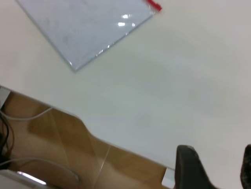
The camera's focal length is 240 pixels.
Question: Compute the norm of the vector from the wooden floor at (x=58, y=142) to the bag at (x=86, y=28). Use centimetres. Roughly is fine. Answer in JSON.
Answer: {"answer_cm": 91}

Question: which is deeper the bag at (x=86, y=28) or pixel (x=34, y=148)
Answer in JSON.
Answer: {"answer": "pixel (x=34, y=148)"}

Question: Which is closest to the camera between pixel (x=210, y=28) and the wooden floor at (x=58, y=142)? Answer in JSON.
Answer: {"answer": "pixel (x=210, y=28)"}

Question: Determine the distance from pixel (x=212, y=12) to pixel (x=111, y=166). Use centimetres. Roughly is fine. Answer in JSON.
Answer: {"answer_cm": 95}

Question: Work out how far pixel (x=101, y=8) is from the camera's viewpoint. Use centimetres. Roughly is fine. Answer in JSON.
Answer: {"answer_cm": 53}

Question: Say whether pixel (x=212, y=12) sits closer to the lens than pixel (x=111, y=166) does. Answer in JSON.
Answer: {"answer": true}

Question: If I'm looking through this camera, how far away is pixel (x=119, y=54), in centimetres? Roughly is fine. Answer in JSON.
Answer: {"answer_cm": 50}

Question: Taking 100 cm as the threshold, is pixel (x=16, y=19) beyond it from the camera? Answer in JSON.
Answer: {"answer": false}

